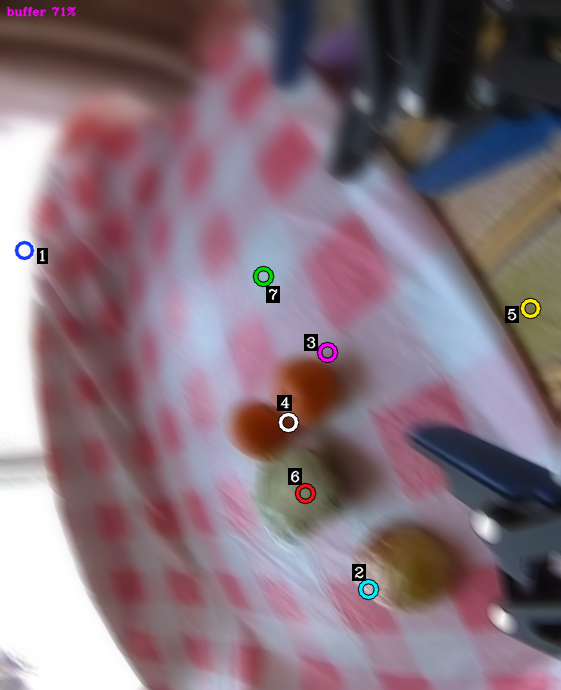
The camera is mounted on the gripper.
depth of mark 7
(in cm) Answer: About 27.9cm
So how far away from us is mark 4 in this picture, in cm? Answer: About 24.9cm
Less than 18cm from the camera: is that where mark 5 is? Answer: Yes
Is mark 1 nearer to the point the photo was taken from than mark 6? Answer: No
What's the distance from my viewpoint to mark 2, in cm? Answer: About 17.9cm
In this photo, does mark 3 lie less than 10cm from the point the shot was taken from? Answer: No
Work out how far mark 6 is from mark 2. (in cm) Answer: About 7.6cm
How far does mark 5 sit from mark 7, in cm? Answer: About 19.7cm
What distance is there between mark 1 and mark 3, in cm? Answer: About 83.6cm
